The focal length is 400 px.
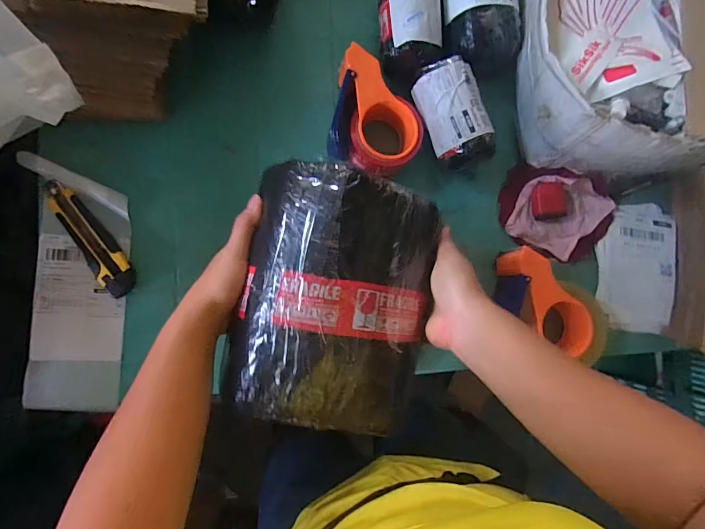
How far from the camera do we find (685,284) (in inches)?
22.08

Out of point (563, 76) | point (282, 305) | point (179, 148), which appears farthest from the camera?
point (179, 148)

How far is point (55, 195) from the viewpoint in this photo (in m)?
0.483

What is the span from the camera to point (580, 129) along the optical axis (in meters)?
0.475

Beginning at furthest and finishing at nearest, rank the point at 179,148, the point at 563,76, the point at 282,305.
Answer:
the point at 179,148 > the point at 563,76 > the point at 282,305

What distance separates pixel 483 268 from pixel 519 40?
30.8 centimetres

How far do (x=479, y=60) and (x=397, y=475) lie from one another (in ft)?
1.684

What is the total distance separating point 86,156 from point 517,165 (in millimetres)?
574

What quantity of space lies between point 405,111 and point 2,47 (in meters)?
0.397

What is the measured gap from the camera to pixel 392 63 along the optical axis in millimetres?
544

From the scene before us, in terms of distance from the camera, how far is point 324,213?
1.110ft

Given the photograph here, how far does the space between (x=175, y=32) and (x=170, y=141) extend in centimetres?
13.1

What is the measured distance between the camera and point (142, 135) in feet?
1.648

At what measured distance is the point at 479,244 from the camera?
22.69 inches

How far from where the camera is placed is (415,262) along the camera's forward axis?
0.373 metres

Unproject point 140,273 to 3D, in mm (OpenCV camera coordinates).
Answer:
(-263, 12, 499)

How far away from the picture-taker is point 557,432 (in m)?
0.313

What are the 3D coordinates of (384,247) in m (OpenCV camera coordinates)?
(0.028, -0.015, 0.349)

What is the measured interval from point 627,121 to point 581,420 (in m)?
0.348

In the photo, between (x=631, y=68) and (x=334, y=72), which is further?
(x=334, y=72)

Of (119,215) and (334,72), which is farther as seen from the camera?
(334,72)

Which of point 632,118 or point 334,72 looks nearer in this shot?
point 632,118

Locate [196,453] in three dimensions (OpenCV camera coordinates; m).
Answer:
(-0.124, 0.151, 0.320)
